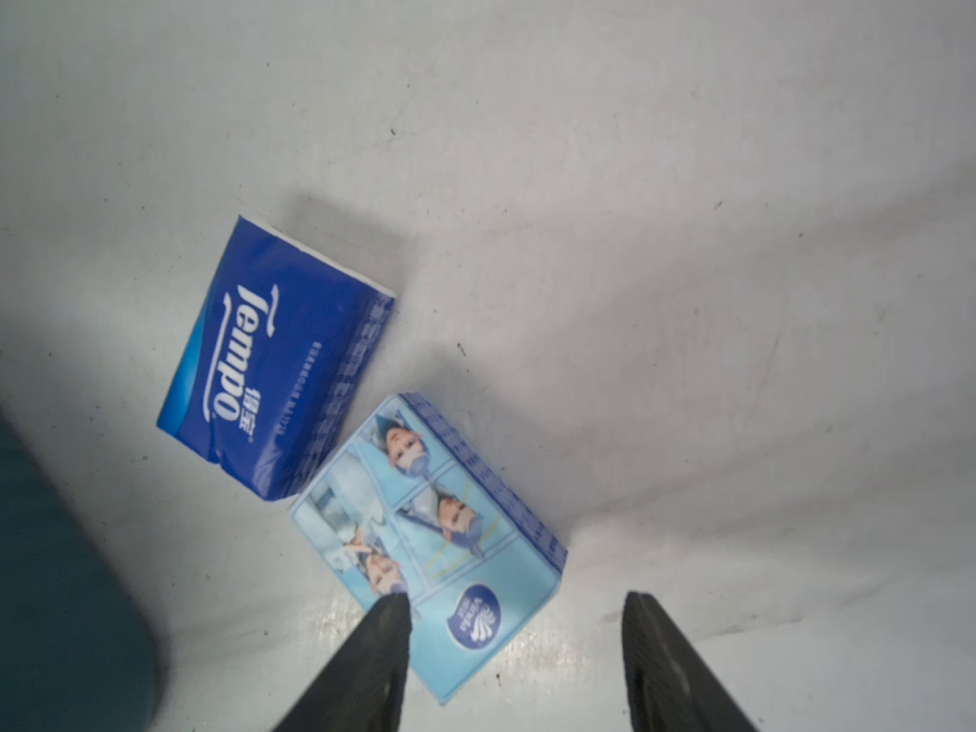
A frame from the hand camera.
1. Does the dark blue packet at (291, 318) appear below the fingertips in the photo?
No.
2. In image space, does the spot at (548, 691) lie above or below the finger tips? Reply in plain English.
The spot at (548, 691) appears below the finger tips in the picture.
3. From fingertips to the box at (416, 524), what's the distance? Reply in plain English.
4.3 cm from the fingertips.
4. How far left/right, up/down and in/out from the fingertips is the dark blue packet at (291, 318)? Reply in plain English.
I'd say 7.0 cm to the left, 4.4 cm up and 6.2 cm forward.
